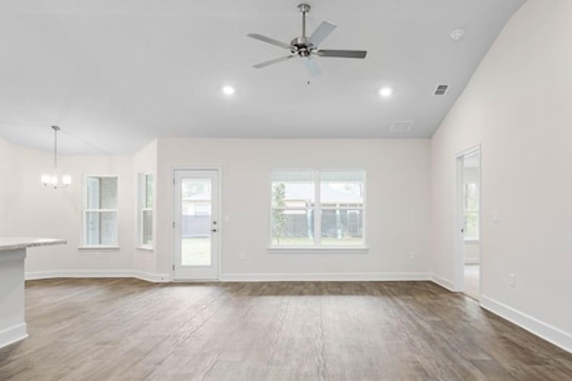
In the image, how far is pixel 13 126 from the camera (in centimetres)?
700

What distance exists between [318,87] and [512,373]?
427cm

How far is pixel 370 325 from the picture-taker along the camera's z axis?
3.94 metres

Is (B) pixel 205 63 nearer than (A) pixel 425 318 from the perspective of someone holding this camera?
No

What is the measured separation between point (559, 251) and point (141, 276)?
267 inches

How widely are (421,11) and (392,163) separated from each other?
3.26m

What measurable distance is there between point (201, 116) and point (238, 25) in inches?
88.6

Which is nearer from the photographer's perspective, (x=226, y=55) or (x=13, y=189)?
(x=226, y=55)

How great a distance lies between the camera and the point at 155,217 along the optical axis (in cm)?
714

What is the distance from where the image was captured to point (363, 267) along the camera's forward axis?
22.6 ft

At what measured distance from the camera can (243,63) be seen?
16.8ft

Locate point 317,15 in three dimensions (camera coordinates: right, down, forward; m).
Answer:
(0.35, -1.84, 4.23)

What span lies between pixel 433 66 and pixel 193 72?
313 cm

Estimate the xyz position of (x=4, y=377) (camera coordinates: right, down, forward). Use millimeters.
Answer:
(-1968, 1328, 2836)

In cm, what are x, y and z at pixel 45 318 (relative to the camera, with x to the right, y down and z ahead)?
(-270, 146, 456)

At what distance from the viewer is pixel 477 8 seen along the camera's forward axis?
406cm

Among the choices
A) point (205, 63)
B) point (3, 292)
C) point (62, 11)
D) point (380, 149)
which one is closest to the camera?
point (3, 292)

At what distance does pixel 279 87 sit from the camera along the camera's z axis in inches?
222

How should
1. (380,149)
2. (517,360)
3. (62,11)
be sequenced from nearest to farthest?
(517,360) < (62,11) < (380,149)

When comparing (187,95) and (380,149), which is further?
(380,149)

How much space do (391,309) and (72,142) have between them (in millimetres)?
6369

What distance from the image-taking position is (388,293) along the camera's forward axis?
18.4 feet

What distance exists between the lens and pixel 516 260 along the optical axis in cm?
395
